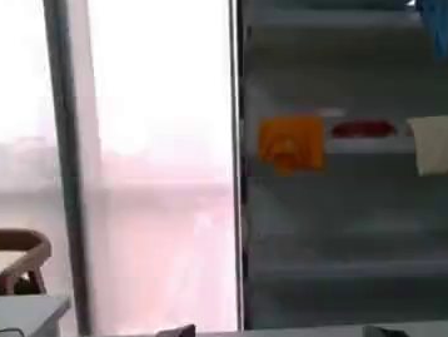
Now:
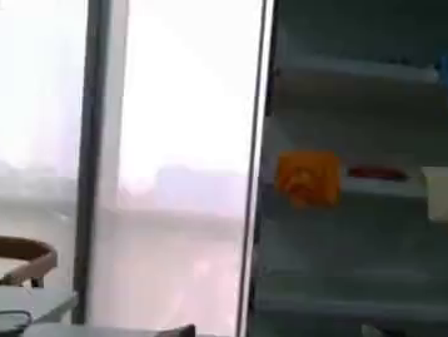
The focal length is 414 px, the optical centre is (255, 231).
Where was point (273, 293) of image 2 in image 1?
[267, 263]
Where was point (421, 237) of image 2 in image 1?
[413, 186]
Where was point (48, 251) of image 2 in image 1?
[40, 240]
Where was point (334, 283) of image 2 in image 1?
[329, 243]
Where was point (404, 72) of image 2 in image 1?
[383, 17]
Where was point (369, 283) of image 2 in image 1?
[364, 239]
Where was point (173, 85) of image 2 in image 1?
[143, 52]
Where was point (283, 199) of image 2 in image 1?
[270, 163]
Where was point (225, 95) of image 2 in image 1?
[199, 57]
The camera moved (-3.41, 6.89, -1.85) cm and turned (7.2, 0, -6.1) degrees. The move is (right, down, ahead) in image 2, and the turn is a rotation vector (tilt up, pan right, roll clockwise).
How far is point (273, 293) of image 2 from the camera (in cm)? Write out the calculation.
In image 1: (267, 263)
Lens distortion: small
Without the rotation = (267, 263) rotated by (-7.2, 0, 6.1) degrees = (261, 317)
Shift in y = 317 - 293 = 24 px
Pixels from centre = 317 - 231 = 86 px
Depth = (focal length * move down - pixels from centre * move ahead) / shift = (414 * 6.89 - 86 * (-1.85)) / 24 = (2852.46 - (-159.1)) / 24 = 3011.56 / 24 = 125.5 cm
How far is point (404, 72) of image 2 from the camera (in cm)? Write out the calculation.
In image 1: (383, 17)
Lens distortion: small
Without the rotation = (383, 17) rotated by (-7.2, 0, 6.1) degrees = (395, 93)
Shift in y = 93 - 72 = 21 px
Pixels from centre = 93 - 231 = -138 px
Depth = (focal length * move down - pixels from centre * move ahead) / shift = (414 * 6.89 - (-138) * (-1.85)) / 21 = (2852.46 - 255.3) / 21 = 2597.16 / 21 = 123.7 cm
